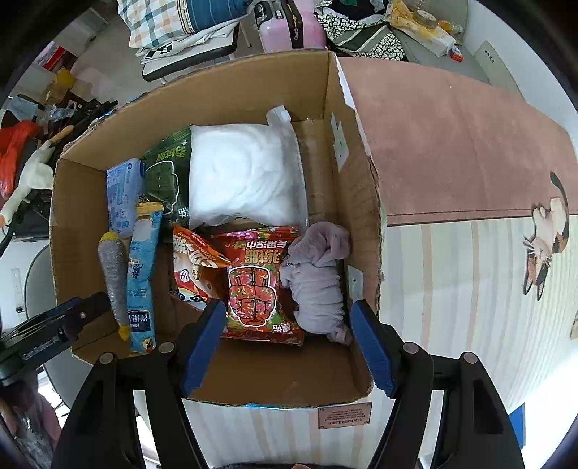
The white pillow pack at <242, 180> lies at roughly 6.8 inches from the camera.
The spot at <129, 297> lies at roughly 7.0 inches from the camera.
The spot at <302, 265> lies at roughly 7.1 inches from the camera.
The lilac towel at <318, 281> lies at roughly 7.0 inches from the camera.
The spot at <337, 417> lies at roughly 9.1 inches from the camera.
